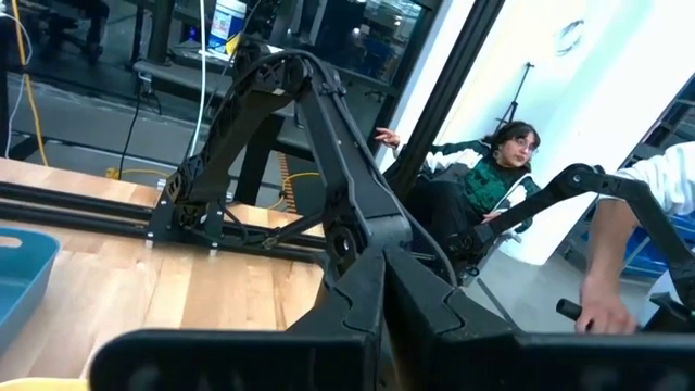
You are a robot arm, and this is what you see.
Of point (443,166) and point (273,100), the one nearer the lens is point (273,100).
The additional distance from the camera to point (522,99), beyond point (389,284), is 2.980 m.
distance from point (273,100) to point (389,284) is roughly 0.426 m
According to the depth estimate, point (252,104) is 0.470 m from the camera.
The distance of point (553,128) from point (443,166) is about 1.449 m.
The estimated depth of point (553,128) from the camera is 2.664 m.
